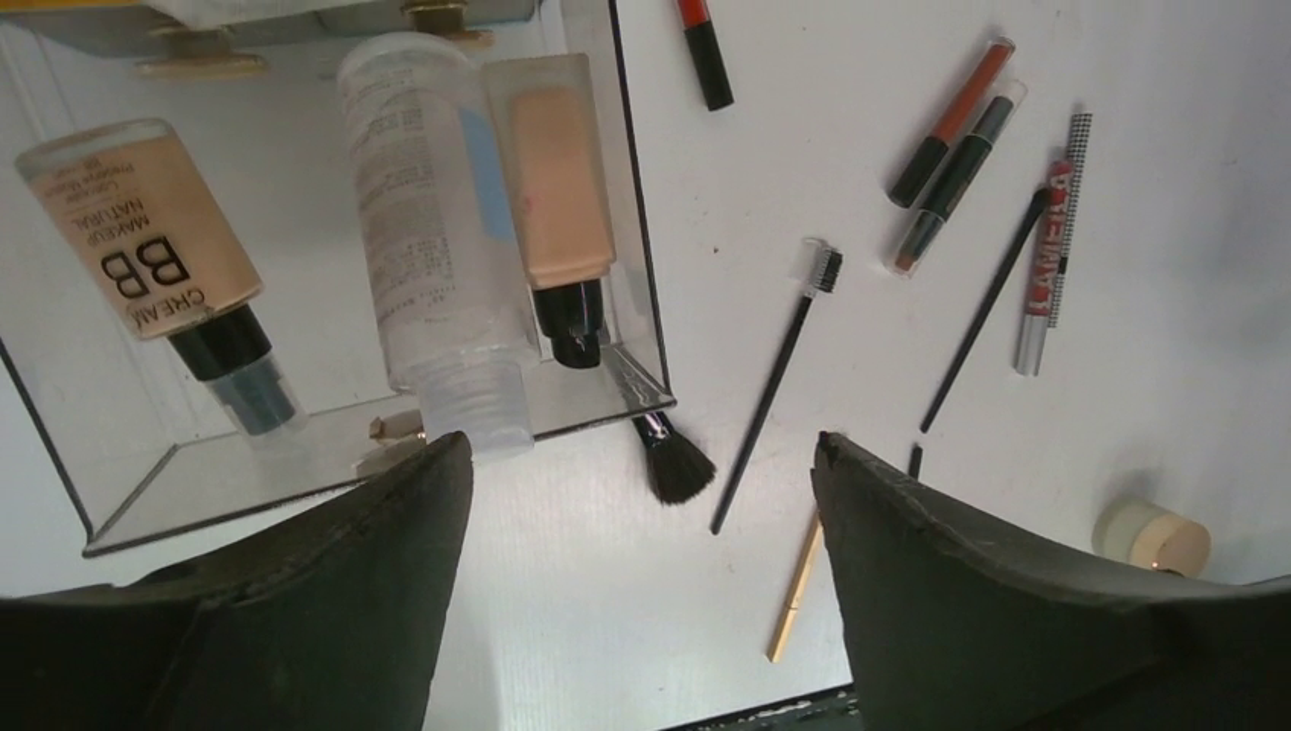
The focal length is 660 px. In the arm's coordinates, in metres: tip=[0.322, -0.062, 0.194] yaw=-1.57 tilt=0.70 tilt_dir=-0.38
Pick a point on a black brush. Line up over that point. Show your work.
Black brush: pixel (679, 465)
Spot straight below the gripper: (575, 371)
Offset right in the image ≈ 0.074 m
Offset up in the image ≈ -0.081 m
Image right, in the arm's axes = (cos(yaw), sin(yaw)) = (cos(-1.57), sin(-1.57)) = (0.001, -1.000)
Image up, in the arm's axes = (-sin(yaw), cos(yaw)) = (1.000, 0.001)
Move = offset right × image right + offset up × image up = 0.074 × (0.001, -1.000) + (-0.081) × (1.000, 0.001) = (-0.081, -0.074) m
Target = tip + move = (0.322, -0.062) + (-0.081, -0.074) = (0.241, -0.136) m
Distance to move = √((-0.081)² + (-0.074)²) = 0.110 m
Already lined up (within 0.02 m)? 0.110 ≥ 0.02, so no
